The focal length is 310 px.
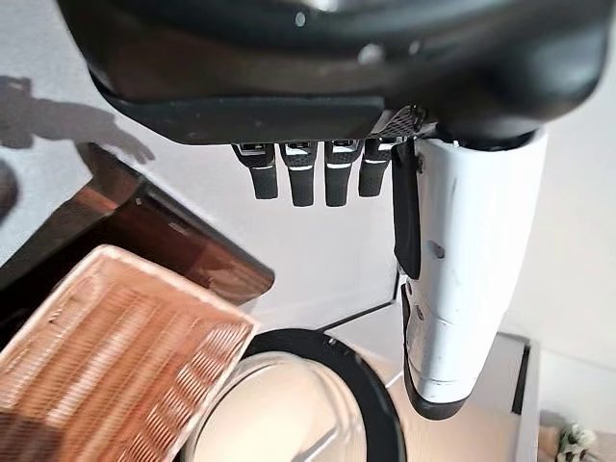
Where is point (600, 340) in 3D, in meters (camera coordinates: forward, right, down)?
(1.182, 1.120, 0.445)

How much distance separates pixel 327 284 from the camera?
4.233ft

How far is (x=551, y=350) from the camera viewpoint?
129.0 cm

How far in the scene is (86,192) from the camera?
1.897 ft

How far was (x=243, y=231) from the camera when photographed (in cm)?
88.3

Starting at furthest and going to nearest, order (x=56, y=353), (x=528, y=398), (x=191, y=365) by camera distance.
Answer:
(x=528, y=398) → (x=191, y=365) → (x=56, y=353)

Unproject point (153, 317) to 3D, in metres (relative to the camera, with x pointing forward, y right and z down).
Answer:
(0.394, -0.209, 0.116)

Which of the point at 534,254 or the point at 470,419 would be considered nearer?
the point at 470,419

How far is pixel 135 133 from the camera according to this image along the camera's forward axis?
616 mm

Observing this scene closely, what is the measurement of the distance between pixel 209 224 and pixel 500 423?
2.933ft

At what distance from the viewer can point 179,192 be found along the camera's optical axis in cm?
71.6

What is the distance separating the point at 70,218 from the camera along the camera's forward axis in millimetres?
569

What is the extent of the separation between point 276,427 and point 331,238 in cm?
76.6

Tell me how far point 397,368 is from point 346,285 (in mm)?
511

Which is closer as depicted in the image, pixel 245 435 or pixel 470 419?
pixel 245 435

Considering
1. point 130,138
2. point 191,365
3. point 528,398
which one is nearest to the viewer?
point 191,365

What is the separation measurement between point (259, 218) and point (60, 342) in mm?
621

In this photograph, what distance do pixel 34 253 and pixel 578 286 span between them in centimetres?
162.2

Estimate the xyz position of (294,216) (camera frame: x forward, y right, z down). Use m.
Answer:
(1.026, -0.072, -0.036)

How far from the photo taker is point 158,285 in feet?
1.146

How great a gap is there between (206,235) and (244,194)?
18.36 inches

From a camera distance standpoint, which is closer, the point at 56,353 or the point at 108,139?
the point at 56,353

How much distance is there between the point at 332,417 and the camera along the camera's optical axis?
450 mm
